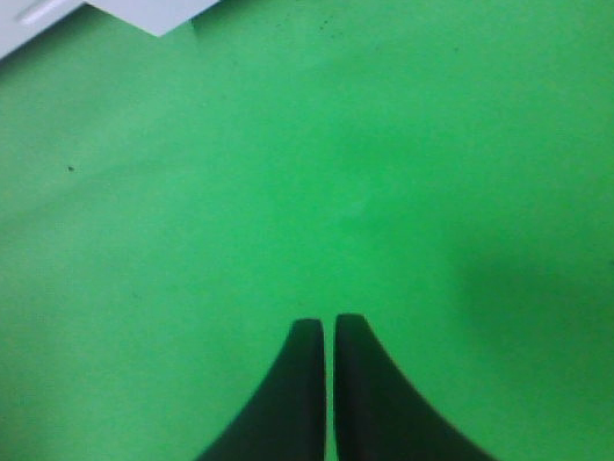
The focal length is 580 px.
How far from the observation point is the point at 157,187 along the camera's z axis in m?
0.233

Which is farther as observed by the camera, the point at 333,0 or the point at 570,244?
the point at 333,0

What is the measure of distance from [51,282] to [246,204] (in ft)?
0.341

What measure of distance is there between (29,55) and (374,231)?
0.196 metres

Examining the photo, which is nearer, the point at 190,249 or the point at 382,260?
the point at 382,260

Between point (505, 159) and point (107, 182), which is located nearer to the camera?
point (505, 159)

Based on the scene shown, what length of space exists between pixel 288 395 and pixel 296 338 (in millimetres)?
18

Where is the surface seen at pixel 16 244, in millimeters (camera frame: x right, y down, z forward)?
(-132, 6, 270)

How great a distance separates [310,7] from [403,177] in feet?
0.240

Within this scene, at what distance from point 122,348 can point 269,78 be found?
0.121 m

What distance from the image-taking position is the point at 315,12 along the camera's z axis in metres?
0.206

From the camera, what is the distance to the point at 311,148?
20.2 cm

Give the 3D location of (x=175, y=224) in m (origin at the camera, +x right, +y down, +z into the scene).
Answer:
(-0.051, -0.002, 0.227)

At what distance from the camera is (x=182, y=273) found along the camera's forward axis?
0.224 metres

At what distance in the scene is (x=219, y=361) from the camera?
0.212m

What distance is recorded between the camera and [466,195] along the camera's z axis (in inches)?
6.92

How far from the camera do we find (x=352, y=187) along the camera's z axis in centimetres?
19.4

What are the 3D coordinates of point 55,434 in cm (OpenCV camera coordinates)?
(-10.5, 8.5, 24.8)

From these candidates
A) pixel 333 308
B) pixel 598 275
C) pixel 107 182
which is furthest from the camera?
pixel 107 182

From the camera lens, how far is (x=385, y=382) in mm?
90

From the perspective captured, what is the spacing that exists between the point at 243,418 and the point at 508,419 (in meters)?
0.110

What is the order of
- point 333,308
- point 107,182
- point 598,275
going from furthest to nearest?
point 107,182, point 333,308, point 598,275

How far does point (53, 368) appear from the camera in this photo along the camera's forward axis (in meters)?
0.252
